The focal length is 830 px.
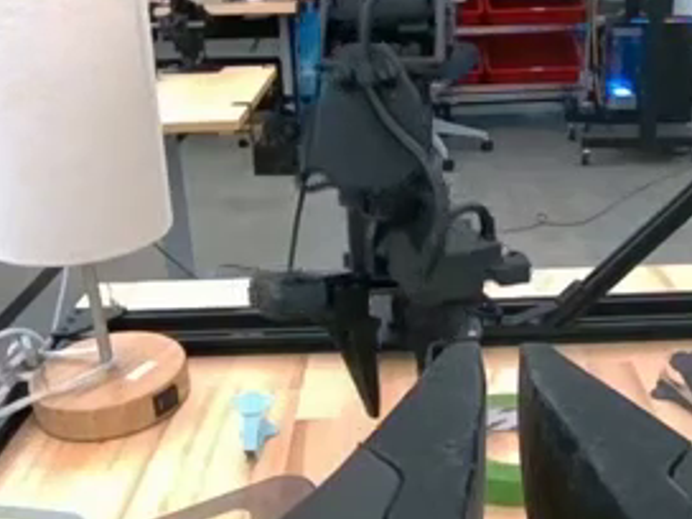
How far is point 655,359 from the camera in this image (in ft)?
2.566

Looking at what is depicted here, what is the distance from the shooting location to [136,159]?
68.0 cm

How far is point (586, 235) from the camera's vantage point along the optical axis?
3138 millimetres

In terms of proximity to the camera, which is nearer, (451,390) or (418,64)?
(451,390)

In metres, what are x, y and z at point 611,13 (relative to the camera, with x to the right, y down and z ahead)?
(1.412, -1.303, 4.221)

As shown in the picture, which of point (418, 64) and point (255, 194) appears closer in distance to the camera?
point (418, 64)

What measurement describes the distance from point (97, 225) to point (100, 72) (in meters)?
0.121

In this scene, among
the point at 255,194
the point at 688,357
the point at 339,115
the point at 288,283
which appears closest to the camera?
the point at 339,115

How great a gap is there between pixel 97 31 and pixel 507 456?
1.511 ft

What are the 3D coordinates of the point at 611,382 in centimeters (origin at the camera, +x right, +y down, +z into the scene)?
(25.1, 11.6, 75.6)

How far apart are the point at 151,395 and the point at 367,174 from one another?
383 millimetres

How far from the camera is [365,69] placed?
43.1 cm

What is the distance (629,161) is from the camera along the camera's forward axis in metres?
3.946

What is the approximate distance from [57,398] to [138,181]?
0.209 meters

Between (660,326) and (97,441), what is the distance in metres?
0.545

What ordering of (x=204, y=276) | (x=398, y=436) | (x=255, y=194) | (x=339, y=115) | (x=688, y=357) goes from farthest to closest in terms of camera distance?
(x=255, y=194)
(x=204, y=276)
(x=688, y=357)
(x=339, y=115)
(x=398, y=436)

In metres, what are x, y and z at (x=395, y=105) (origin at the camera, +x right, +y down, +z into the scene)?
(0.027, -0.082, 0.438)

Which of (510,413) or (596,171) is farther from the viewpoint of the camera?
(596,171)

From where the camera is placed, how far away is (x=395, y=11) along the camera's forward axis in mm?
482

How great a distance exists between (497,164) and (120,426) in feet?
11.353

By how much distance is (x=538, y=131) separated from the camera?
14.739 ft

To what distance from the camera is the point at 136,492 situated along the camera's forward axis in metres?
0.663

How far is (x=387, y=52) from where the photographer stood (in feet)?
1.469
